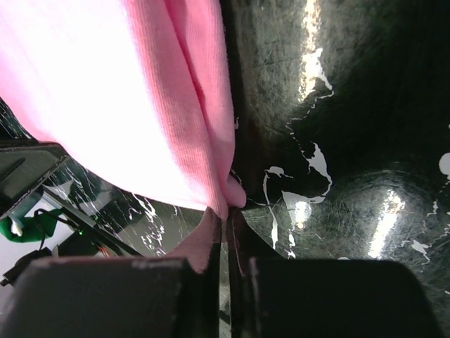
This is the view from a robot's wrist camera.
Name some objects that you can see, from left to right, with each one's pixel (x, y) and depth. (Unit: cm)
black plastic part: [24, 165], 22.9 cm
green object: [31, 232], 54.5 cm

